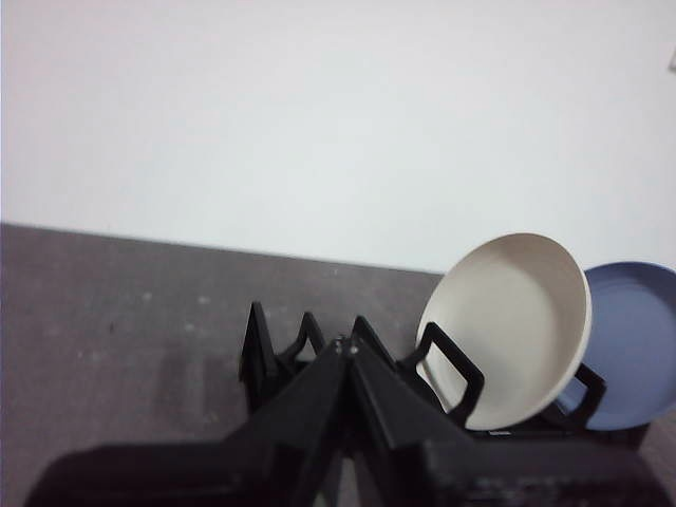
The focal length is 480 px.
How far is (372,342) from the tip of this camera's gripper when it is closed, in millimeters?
317

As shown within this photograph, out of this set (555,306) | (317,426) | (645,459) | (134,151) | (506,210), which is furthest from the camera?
(506,210)

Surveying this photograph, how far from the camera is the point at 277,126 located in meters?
0.722

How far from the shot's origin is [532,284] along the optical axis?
47.8 centimetres

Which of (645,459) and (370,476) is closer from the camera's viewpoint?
(370,476)

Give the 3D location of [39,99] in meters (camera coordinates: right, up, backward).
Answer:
(-0.401, 0.202, -0.630)

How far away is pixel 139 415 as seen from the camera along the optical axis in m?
0.386

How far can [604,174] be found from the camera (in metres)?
0.920

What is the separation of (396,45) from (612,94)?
0.410 meters

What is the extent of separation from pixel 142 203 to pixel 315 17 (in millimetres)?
366

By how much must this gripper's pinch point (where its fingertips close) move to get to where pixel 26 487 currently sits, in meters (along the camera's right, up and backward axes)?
(-0.202, -0.121, -0.171)

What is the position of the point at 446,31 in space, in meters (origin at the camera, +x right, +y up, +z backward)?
(0.152, 0.338, -0.730)

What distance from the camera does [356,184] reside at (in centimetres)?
79.3

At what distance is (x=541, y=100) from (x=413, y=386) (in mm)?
578

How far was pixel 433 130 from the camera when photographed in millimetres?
789

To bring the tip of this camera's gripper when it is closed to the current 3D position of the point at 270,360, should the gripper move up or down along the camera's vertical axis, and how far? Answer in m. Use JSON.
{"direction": "down", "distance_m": 0.055}

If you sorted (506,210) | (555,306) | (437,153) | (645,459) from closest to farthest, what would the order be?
1. (555,306)
2. (645,459)
3. (437,153)
4. (506,210)

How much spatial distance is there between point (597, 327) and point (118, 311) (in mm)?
529

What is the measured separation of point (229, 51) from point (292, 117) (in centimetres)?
12.3

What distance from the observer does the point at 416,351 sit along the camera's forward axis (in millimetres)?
512

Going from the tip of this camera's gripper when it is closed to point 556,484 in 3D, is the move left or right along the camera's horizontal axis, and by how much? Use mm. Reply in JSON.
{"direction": "right", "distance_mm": 23}

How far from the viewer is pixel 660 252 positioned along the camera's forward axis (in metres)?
1.049

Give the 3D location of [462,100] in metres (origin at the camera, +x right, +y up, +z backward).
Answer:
(0.188, 0.249, -0.780)

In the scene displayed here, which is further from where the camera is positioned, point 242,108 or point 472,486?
point 242,108

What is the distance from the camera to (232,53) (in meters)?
0.666

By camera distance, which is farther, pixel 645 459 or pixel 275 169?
pixel 275 169

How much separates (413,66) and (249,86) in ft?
0.822
